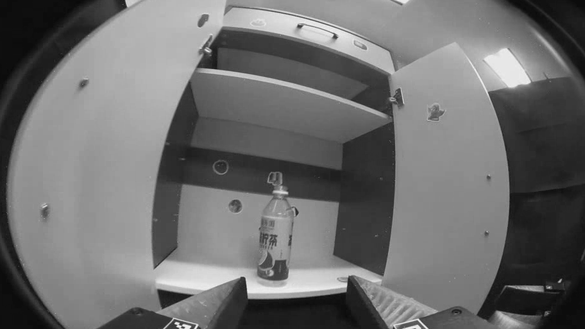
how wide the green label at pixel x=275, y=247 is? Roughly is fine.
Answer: 6 cm
